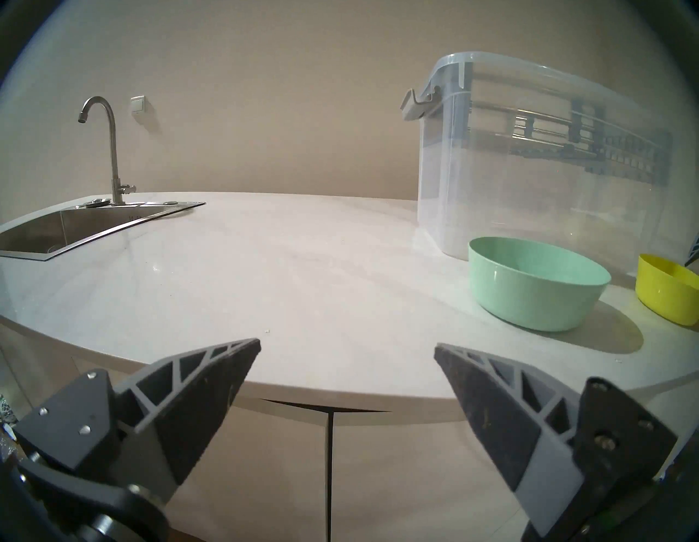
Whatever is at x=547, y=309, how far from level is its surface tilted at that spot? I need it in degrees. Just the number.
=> 74
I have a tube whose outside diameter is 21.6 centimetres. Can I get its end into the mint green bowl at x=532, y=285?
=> no
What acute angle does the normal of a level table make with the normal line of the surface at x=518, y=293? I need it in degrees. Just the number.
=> 73
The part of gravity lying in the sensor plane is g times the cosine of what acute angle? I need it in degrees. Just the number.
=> 22
